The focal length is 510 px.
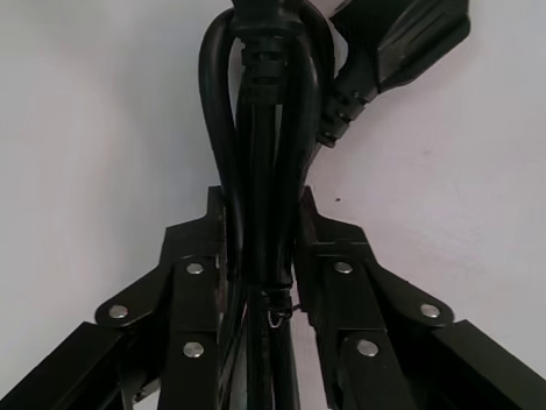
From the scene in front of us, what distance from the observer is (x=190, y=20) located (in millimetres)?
166

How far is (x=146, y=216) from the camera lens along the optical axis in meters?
0.186

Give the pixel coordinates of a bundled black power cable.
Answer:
[262,117]

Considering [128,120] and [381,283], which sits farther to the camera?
[128,120]

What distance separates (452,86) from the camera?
0.160 metres

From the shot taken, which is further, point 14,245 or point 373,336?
point 14,245

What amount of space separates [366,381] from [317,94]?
0.078 metres

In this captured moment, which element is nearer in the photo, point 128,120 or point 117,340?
point 117,340

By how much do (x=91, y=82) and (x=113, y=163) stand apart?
0.099 feet

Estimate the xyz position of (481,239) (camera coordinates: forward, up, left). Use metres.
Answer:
(0.170, -0.011, -0.067)

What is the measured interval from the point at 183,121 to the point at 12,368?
136 millimetres

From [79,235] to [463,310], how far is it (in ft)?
0.467

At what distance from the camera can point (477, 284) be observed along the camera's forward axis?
0.572ft

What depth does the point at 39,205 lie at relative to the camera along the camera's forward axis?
0.192 meters

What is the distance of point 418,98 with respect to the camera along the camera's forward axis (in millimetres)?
163

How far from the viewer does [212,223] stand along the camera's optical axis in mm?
139

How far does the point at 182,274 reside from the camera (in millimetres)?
114

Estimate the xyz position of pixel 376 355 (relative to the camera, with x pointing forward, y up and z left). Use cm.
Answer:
(9.1, -2.7, -1.8)
